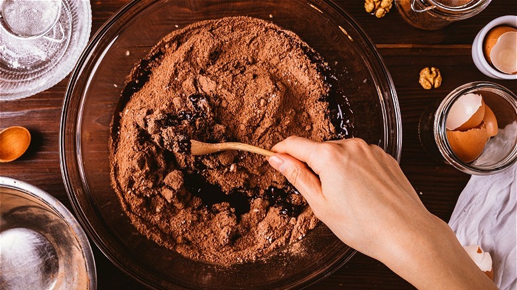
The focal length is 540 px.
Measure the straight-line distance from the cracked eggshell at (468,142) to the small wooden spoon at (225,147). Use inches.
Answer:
9.4 inches or so.
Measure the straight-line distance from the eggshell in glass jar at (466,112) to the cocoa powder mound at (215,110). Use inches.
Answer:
9.7 inches or so.
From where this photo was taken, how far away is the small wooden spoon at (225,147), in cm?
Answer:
Looks like 50.1 centimetres.
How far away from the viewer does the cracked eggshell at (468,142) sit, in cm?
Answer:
The camera is 53.6 centimetres from the cracked eggshell at (468,142).
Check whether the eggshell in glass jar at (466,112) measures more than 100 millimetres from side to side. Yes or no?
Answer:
No
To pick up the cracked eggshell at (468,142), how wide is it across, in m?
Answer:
Somewhere near 0.040 metres.
